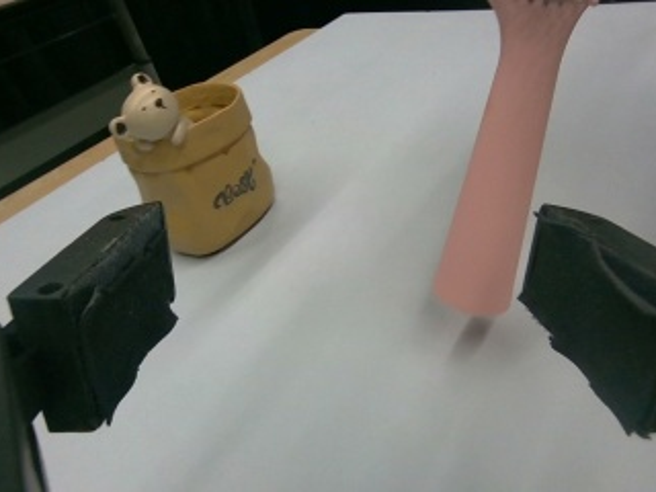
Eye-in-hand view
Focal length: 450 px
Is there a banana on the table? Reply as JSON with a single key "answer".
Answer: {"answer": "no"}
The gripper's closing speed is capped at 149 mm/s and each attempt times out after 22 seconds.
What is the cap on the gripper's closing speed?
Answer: 149 mm/s
Depth reading at the point at (70, 124)? In mm, please. Answer in a sentence.
Answer: I'd estimate 1570 mm.
Camera-to-handle near (499, 175) range? In mm, please. Answer in a sentence.
Answer: The handle near (499, 175) sits about 169 mm away.
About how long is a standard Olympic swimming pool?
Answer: A standard Olympic swimming pool is 50 metres long.
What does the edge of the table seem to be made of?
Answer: The table's edge looks like it is made of wood.
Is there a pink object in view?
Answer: Yes, there is a pink object in view.
So how far is the handle near (499, 175) from the point at (70, 124)? In mm, please. Tell me briefly.
Answer: Looks like 1764 mm.
